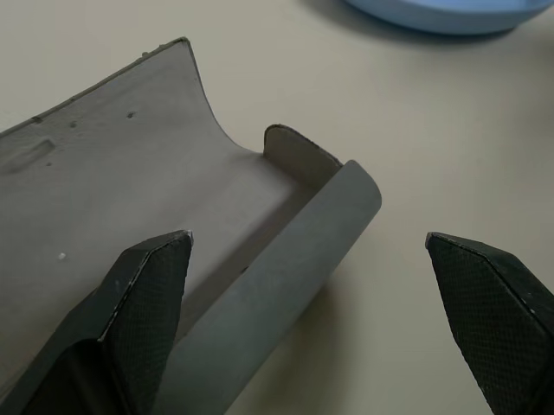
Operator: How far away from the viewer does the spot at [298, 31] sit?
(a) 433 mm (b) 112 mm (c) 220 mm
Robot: (c) 220 mm
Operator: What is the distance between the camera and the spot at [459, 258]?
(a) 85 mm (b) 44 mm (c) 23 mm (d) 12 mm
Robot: (a) 85 mm
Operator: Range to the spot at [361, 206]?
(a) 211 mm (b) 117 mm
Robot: (b) 117 mm
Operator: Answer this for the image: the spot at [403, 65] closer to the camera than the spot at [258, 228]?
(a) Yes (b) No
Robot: (b) No
